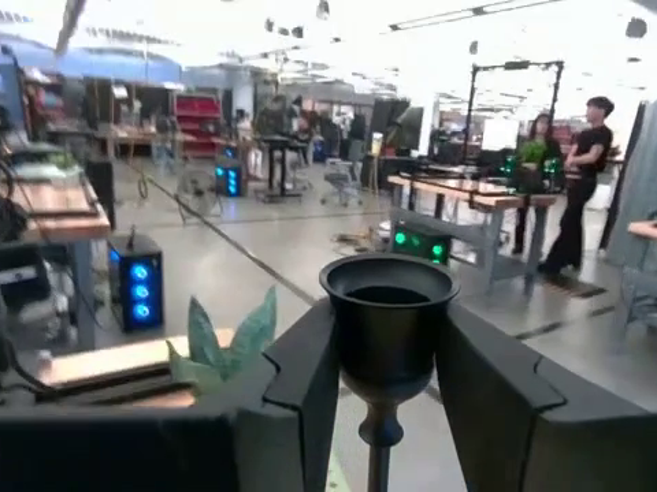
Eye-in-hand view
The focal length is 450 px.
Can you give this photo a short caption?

A robot gripper holds up a dark goblet in a large, bright workshop with workbenches, glowing computers and people in the background.

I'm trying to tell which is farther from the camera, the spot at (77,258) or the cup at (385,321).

spot at (77,258)

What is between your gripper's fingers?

A black goblet-shaped cup with a stem

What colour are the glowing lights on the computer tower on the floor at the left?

The lights on that tower are blue.

